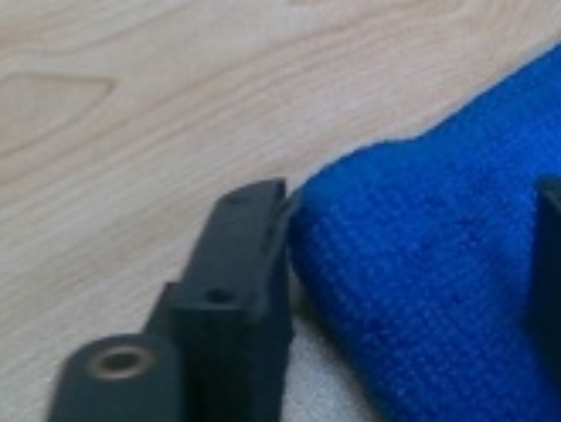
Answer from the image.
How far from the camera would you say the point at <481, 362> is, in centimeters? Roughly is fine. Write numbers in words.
nine centimetres
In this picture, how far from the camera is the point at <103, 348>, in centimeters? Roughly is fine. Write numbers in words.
seven centimetres
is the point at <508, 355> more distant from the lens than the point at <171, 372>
yes
